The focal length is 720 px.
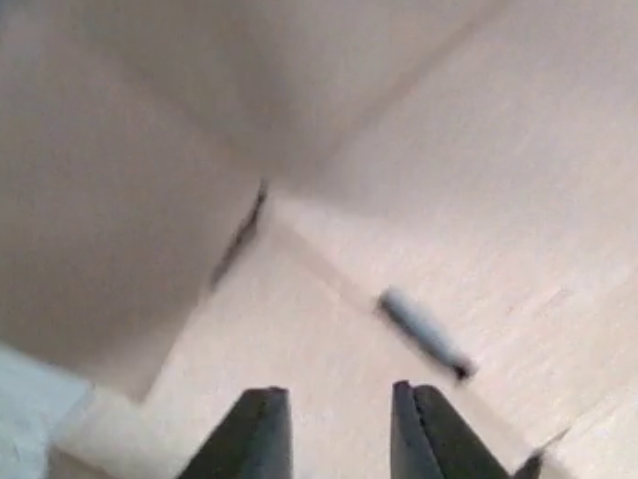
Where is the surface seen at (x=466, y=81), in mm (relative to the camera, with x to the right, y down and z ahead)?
(25, -27, 121)

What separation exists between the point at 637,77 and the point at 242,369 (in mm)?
91

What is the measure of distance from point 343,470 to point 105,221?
0.253 feet

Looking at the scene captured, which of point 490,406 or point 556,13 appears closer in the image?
point 556,13

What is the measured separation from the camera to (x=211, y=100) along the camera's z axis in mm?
118

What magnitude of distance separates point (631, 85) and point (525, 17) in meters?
0.025

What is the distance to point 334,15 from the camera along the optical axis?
0.373ft

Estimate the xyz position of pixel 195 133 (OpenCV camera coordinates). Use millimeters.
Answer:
(-20, -18, 119)

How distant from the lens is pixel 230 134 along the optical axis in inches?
4.76

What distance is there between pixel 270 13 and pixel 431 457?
0.072 meters

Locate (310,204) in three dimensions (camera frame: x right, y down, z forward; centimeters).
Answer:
(-0.1, -0.6, 12.8)

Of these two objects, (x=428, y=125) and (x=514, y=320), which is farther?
(x=514, y=320)

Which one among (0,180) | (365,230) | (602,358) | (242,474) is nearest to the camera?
(242,474)

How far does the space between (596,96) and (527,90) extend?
0.044 feet

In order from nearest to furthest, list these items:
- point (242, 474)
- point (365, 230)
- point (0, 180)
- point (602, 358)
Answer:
point (242, 474) < point (0, 180) < point (365, 230) < point (602, 358)

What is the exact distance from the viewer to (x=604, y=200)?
0.445 ft

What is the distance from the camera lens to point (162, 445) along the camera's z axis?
0.487ft

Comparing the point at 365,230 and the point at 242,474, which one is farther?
the point at 365,230

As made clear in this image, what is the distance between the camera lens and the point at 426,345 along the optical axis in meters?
0.146

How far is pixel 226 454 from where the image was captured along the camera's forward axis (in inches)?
3.00

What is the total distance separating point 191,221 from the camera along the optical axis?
12.3 cm

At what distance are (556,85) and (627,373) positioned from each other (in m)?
0.069

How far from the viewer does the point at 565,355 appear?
0.151 metres
